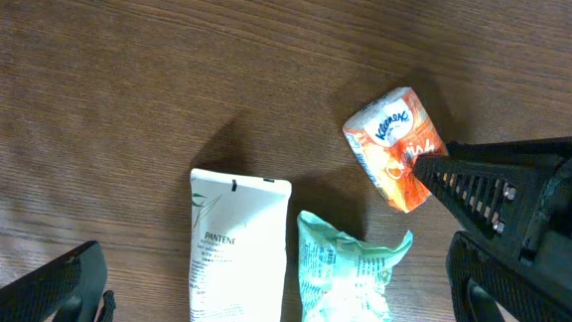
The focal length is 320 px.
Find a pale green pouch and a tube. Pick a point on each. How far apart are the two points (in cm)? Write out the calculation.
Pale green pouch: pixel (346, 265), depth ≈ 20.4 cm
Tube: pixel (238, 202), depth ≈ 20.5 cm
Gap across the image ≈ 7.9 cm
Depth gap = 20.5 - 20.4 = 0.1 cm
Total distance = √(gap across the image² + depth gap²) = √(7.9² + 0.1²) = 7.9 cm
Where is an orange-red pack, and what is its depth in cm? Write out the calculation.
Pixel: (390, 133)
Edge pixels: (373, 102), (426, 197)
Span in the image = √((426 - 373)² + (197 - 102)²) = 109 px
Physical span ≈ 7.8 cm
Depth = focal length × physical span / span in the image = 320 × 7.8 / 109 = 22.9 cm
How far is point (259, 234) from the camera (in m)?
0.20
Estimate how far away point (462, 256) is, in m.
0.08
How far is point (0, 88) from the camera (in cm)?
20.9
